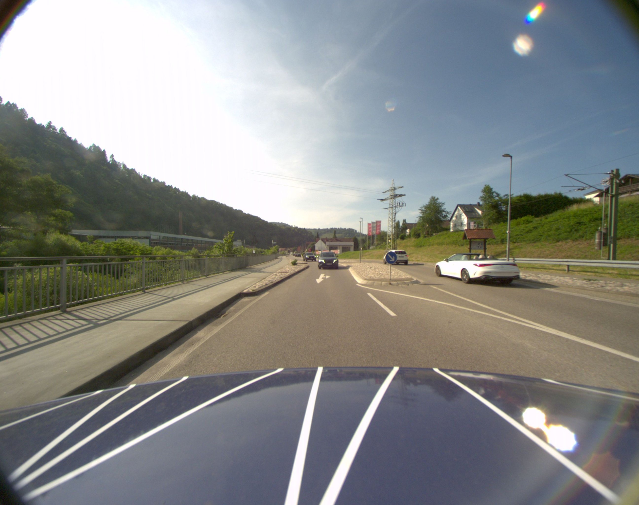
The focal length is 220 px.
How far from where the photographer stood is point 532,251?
1130 inches

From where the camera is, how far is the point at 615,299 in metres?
6.78

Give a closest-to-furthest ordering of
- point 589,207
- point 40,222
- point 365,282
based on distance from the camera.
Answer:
point 365,282 → point 589,207 → point 40,222

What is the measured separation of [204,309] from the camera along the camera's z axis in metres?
6.07

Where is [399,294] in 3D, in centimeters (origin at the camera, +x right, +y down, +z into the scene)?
(292, 146, 831)

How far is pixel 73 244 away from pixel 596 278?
5625 cm

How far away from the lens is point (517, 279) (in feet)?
25.8

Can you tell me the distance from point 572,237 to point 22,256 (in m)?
69.2

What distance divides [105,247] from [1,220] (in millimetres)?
35522

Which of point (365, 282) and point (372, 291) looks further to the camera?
point (365, 282)

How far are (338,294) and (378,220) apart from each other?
46319 millimetres

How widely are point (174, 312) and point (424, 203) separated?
8546 cm

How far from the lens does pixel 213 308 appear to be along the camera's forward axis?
6.25 m

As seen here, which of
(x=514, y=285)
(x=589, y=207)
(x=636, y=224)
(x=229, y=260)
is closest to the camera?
(x=514, y=285)

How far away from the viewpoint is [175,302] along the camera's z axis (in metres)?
6.82

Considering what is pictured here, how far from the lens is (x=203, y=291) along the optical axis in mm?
8618

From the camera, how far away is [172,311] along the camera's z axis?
5754 millimetres

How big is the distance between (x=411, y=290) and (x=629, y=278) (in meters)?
10.3

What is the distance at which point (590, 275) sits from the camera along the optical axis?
1153 cm

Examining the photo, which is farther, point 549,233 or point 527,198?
point 527,198

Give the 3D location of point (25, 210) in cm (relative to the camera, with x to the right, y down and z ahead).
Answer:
(-6658, -1007, 5053)

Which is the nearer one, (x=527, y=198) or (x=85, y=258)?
(x=85, y=258)

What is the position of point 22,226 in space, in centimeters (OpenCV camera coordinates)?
(-7020, -656, 5278)
